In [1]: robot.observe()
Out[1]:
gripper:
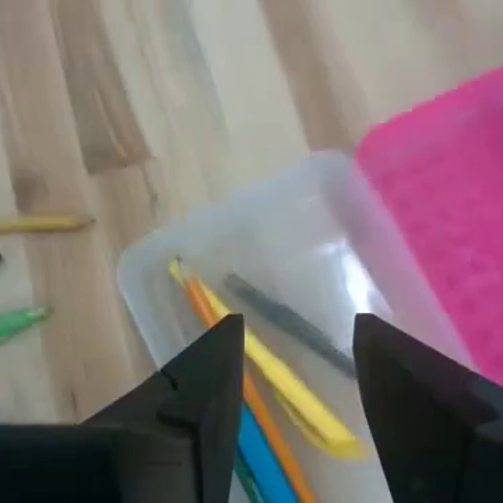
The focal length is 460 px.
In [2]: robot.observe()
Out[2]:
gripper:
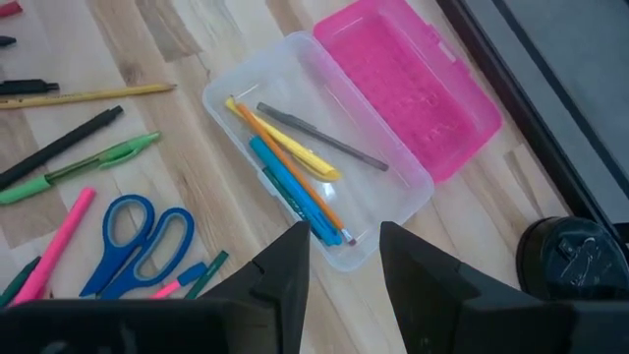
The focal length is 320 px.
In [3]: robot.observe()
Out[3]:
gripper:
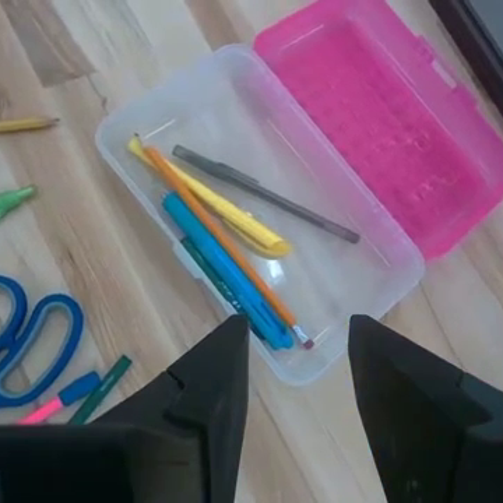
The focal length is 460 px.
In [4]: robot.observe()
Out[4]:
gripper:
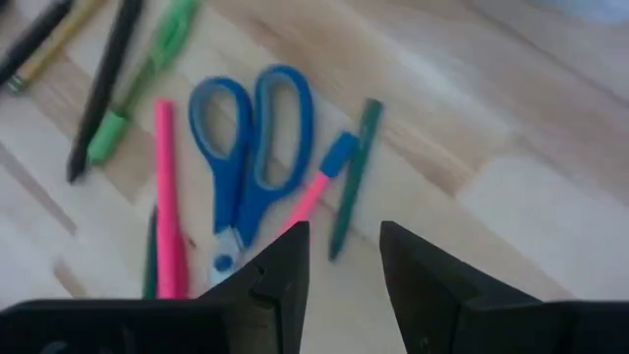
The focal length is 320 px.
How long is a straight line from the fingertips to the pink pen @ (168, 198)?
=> roughly 0.134 m
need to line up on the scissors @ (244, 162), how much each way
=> left: 0.051 m and up: 0.001 m
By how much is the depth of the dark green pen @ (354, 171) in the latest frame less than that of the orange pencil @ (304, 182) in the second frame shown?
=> 0.149 m
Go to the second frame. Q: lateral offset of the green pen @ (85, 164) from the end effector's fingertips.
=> left: 0.215 m
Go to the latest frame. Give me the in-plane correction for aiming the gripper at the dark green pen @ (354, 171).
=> right: 0.010 m and up: 0.001 m
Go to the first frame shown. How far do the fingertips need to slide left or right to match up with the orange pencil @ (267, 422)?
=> left: 0.006 m
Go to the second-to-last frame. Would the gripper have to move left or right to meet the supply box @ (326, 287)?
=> right
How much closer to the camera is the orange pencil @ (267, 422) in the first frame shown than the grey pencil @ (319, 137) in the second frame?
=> 0.112 m
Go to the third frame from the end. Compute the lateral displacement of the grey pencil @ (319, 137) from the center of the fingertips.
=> left: 0.006 m
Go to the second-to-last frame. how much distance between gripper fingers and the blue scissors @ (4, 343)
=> roughly 0.233 m
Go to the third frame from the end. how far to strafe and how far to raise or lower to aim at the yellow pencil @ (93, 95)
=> left: 0.220 m and up: 0.024 m
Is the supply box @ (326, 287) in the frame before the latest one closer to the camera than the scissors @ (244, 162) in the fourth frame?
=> nope
